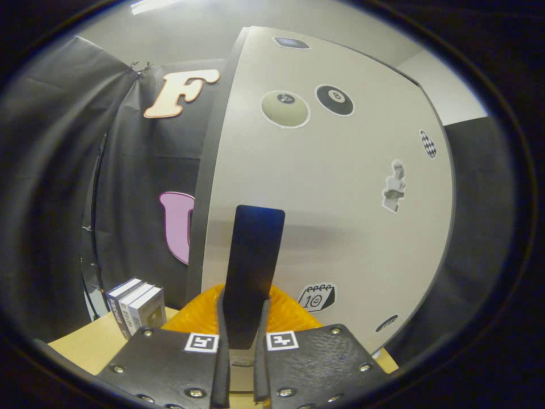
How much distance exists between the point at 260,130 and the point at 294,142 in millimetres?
27

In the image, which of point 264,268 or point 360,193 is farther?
point 360,193

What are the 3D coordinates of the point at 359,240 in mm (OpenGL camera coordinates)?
(76, -34, -147)

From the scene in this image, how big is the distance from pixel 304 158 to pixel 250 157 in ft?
0.13

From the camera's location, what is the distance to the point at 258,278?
0.320 feet

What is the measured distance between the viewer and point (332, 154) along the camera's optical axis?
0.458 feet

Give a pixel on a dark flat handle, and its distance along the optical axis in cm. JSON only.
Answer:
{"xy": [254, 261], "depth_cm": 9.7}

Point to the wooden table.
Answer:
[89,343]

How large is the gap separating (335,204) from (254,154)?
7.5 centimetres

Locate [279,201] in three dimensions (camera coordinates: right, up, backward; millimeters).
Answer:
(5, 3, -131)

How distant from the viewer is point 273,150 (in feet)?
0.42

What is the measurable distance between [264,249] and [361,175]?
110 millimetres

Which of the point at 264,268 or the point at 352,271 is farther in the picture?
the point at 352,271

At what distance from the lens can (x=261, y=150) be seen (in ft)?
0.42

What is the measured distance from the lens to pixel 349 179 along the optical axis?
143mm

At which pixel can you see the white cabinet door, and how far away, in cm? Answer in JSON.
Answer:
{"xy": [331, 187], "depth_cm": 13.9}

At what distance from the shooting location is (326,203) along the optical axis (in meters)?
0.14

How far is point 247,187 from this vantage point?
0.13m

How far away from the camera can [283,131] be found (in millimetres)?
131

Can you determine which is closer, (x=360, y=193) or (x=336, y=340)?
(x=336, y=340)
